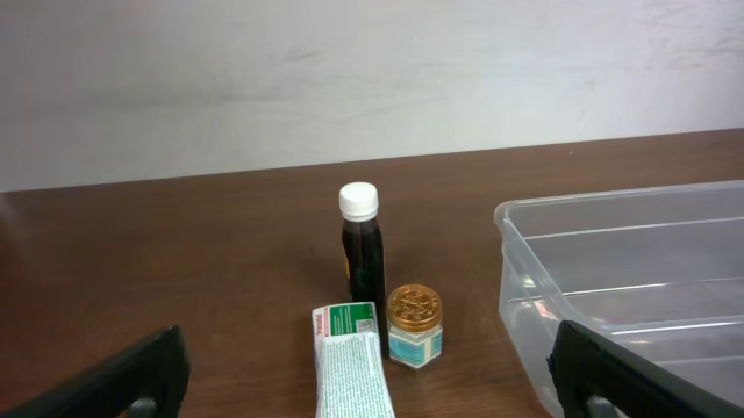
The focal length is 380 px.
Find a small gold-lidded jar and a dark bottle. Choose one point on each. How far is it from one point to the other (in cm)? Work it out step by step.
Small gold-lidded jar: at (414, 303), depth ≈ 27.1 cm
Dark bottle: at (360, 233), depth ≈ 29.6 cm
Offset across the image ≈ 6.2 cm
Depth offset = 29.6 − 27.1 = 2.5 cm
Distance = √(offset across the image² + depth offset²) = √(6.2² + 2.5²) = 6.7 cm
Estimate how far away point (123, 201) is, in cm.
55.7
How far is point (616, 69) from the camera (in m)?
0.59
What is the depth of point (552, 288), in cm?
21.3
